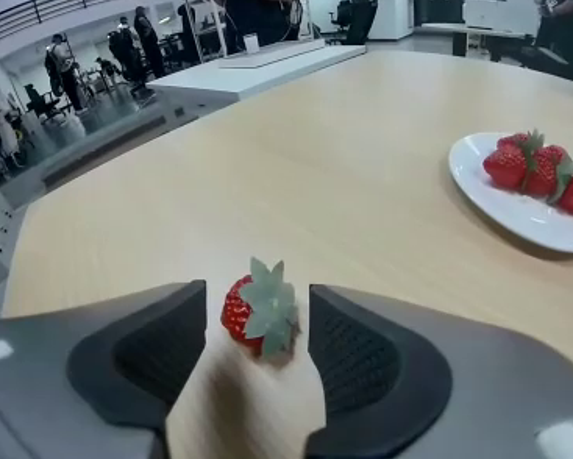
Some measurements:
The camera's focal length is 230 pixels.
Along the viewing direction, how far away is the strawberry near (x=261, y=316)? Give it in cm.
~10.7 centimetres.
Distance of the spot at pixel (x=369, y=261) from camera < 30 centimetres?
Yes.
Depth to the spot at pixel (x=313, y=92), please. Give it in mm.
~376 millimetres.
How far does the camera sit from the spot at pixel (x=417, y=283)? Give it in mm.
~131 millimetres.
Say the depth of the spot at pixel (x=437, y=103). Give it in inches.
~11.0 inches.
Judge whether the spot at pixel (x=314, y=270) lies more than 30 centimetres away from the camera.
No.
